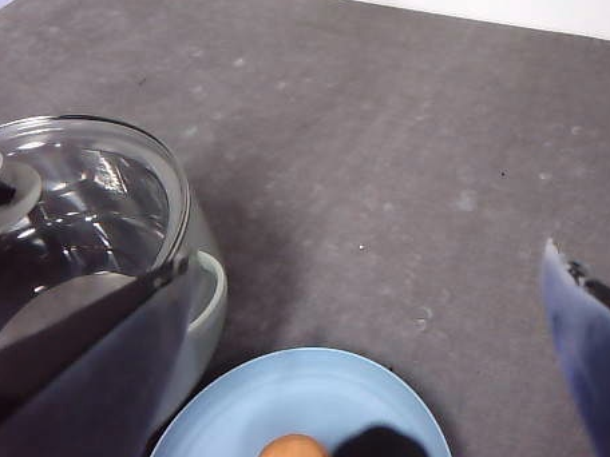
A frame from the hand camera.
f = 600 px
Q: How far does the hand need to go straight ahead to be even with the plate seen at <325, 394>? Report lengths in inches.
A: 9.0
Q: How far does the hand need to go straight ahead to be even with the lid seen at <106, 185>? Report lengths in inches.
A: 12.7
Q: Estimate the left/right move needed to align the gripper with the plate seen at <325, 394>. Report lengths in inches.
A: 1.2 to the left
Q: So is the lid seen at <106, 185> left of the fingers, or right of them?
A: left
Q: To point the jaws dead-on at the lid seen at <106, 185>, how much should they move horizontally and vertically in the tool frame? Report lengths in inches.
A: 8.2 to the left, 4.8 down
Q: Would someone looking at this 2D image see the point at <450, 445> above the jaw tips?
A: no
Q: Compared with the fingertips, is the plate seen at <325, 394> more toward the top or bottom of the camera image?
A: bottom
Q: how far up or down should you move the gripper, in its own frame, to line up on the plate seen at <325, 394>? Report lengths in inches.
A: 9.7 down
